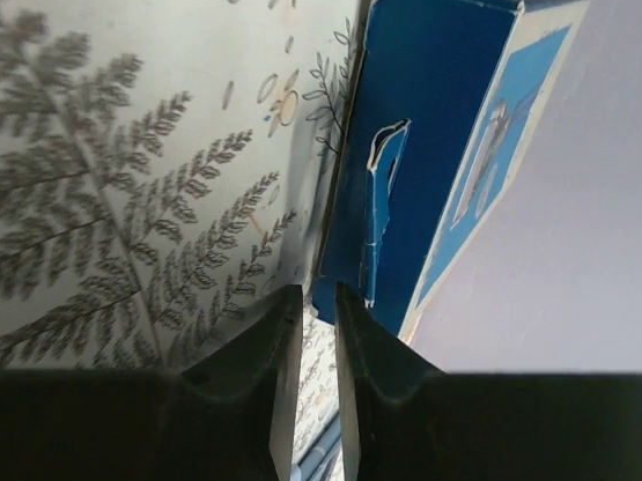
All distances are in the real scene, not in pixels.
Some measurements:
est. distance the spot at pixel (x=479, y=46) to the spot at pixel (x=370, y=120): 3.3 cm
est. distance the spot at pixel (x=342, y=207) to the spot at pixel (x=312, y=41): 5.3 cm
est. distance the spot at pixel (x=304, y=443) to the spot at pixel (x=386, y=88): 22.0 cm
the spot at pixel (x=338, y=44) depth: 11.0 cm
the spot at pixel (x=386, y=88) camera depth: 11.6 cm
the spot at pixel (x=342, y=207)-the spot at pixel (x=312, y=41) closer to camera: The spot at pixel (x=312, y=41)
more remote of the spot at pixel (x=370, y=120) and the spot at pixel (x=479, y=46): The spot at pixel (x=370, y=120)
the spot at pixel (x=304, y=443) depth value: 26.7 cm
